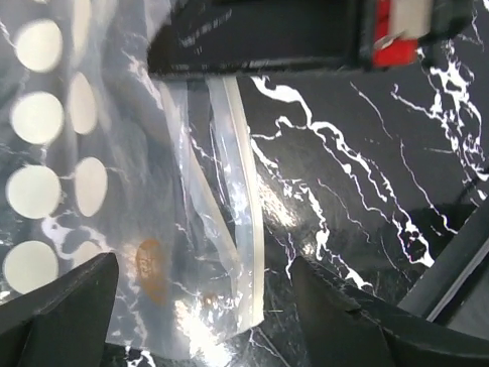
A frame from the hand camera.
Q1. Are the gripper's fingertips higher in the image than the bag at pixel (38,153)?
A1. No.

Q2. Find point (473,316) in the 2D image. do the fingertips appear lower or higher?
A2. The fingertips are higher in the 2D image.

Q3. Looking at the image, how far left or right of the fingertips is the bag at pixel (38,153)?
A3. My estimate is 96 mm left.

